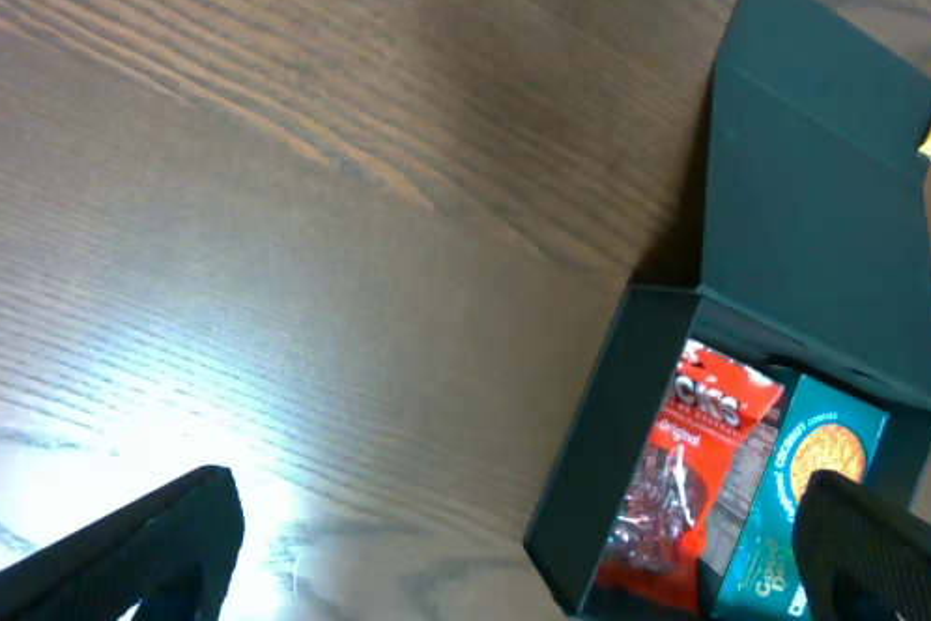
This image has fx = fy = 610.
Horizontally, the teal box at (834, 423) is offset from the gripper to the right.
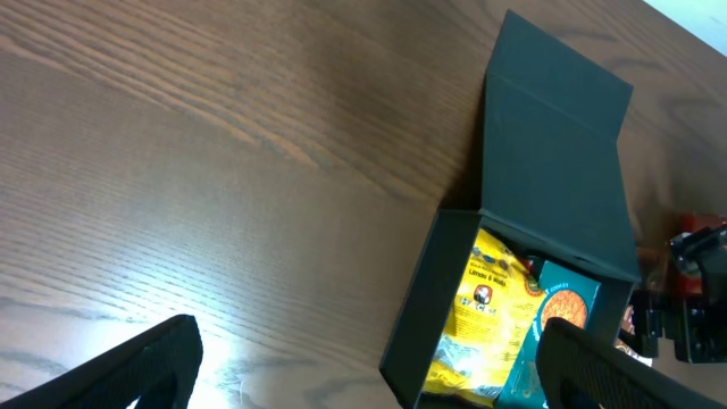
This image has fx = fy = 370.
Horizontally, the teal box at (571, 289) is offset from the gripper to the right.
